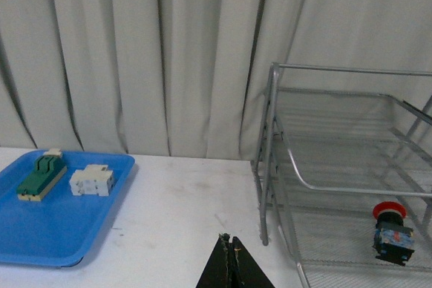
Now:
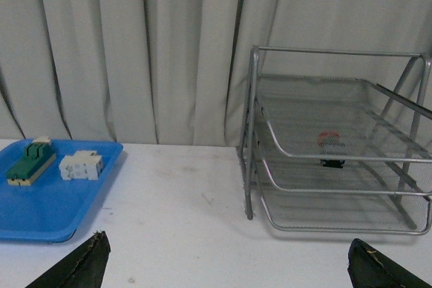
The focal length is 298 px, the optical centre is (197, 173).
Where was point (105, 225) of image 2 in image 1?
[115, 248]
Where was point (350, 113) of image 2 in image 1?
[373, 130]
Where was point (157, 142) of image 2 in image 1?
[170, 155]
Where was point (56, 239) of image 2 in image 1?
[64, 265]
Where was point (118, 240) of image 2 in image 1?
[128, 265]
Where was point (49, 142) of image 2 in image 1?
[60, 154]
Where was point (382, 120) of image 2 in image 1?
[408, 140]
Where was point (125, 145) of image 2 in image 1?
[136, 157]
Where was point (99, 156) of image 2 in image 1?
[110, 172]
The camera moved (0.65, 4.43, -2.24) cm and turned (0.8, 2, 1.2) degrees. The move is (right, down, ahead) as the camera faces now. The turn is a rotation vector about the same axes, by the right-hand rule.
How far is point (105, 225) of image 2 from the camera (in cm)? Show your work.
In image 1: (115, 248)
Lens distortion: small
Corrected for the turn = (115, 248) rotated by (-0.8, -2, -1.2) degrees = (105, 255)
Shift in y = 255 − 225 = 30 px
Pixels from centre = 255 − 173 = 82 px
Depth = (focal length × move down − pixels from centre × move ahead) ÷ shift = (298 × 4.43 − 82 × (-2.24)) ÷ 30 = (1320.14 − (-183.68)) ÷ 30 = 1503.82 ÷ 30 = 50.1 cm
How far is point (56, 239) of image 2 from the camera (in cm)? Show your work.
In image 1: (64, 265)
Lens distortion: small
Corrected for the turn = (64, 265) rotated by (-0.8, -2, -1.2) degrees = (53, 274)
Shift in y = 274 − 239 = 35 px
Pixels from centre = 274 − 173 = 101 px
Depth = (focal length × move down − pixels from centre × move ahead) ÷ shift = (298 × 4.43 − 101 × (-2.24)) ÷ 35 = (1320.14 − (-226.24)) ÷ 35 = 1546.38 ÷ 35 = 44.2 cm
